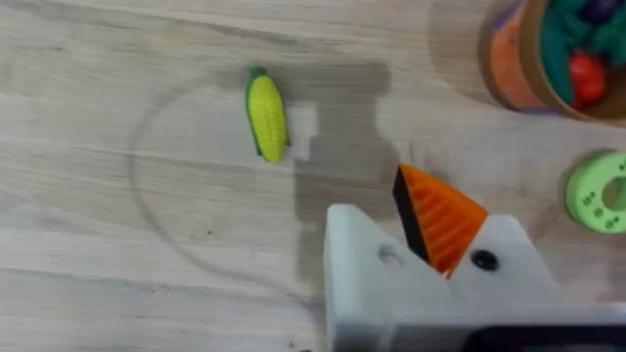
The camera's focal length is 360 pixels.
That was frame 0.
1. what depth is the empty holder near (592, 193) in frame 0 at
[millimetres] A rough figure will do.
380 mm
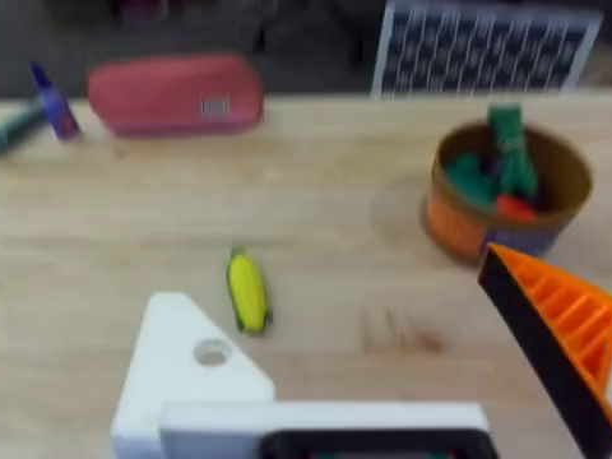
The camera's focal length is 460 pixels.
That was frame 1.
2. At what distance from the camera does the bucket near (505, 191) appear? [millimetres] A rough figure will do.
472 mm
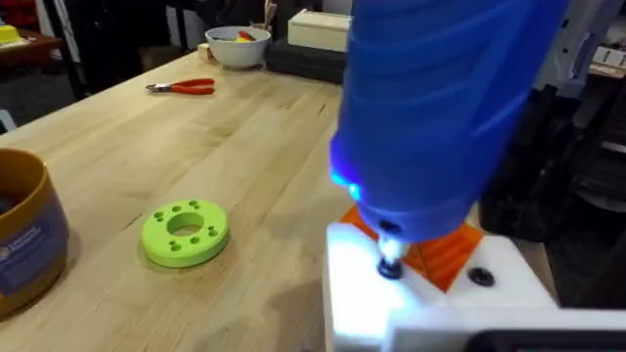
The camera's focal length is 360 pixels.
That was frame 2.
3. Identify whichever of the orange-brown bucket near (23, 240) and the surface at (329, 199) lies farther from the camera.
The surface at (329, 199)
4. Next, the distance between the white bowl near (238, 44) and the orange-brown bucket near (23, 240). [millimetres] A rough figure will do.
618 mm
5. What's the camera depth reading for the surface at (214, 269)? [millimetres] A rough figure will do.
355 mm
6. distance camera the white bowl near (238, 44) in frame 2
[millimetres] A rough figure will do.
787 mm
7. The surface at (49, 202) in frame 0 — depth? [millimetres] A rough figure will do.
370 mm
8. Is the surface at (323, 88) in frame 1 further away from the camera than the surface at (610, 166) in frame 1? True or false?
True
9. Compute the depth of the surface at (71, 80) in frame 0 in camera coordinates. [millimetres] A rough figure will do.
367 mm
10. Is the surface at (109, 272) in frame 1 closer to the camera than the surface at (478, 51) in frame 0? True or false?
False
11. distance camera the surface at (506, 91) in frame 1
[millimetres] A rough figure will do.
1622 mm
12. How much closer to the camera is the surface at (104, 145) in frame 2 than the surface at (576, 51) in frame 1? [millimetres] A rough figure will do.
965 mm
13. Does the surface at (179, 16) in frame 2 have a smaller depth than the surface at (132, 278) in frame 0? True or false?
False
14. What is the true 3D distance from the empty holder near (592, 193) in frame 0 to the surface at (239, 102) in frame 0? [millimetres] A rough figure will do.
389 mm
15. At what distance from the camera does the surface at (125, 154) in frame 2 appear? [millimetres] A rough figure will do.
520 mm
